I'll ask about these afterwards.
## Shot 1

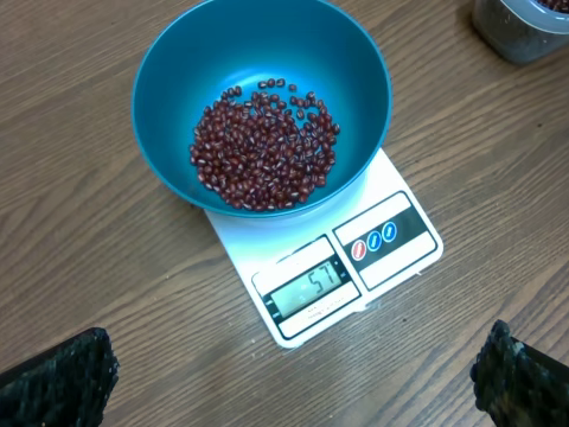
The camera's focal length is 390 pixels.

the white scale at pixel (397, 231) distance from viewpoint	30.2 cm.
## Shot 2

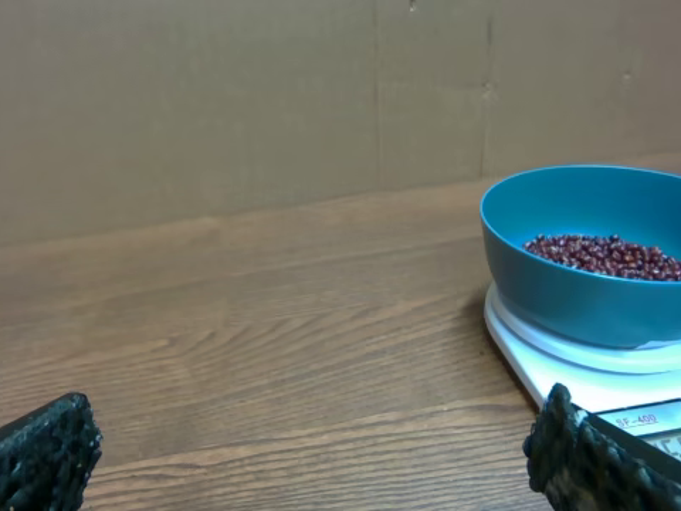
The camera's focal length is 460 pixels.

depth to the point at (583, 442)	8.2 cm.
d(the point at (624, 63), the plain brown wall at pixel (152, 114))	60.5 cm.
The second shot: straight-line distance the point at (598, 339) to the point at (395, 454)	13.9 cm.
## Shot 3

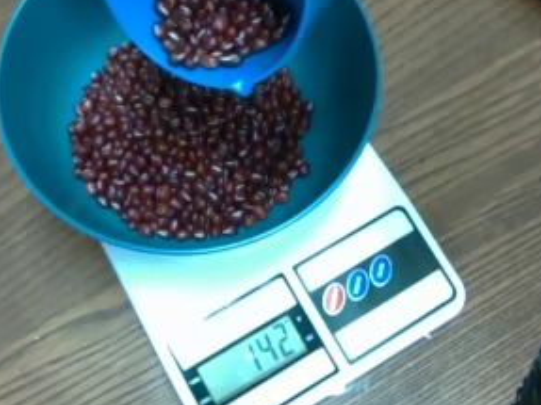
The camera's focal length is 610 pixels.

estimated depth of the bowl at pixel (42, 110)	28.8 cm.
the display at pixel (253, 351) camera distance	30.7 cm.
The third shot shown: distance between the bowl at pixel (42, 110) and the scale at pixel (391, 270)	19.2 cm.
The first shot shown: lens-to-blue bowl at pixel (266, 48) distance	30.4 cm.
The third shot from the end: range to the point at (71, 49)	39.3 cm.
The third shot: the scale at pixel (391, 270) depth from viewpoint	32.2 cm.
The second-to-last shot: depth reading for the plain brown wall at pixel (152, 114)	53.7 cm.
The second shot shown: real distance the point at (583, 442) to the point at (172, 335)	36.4 cm.
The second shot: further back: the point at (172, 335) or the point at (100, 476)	The point at (172, 335).
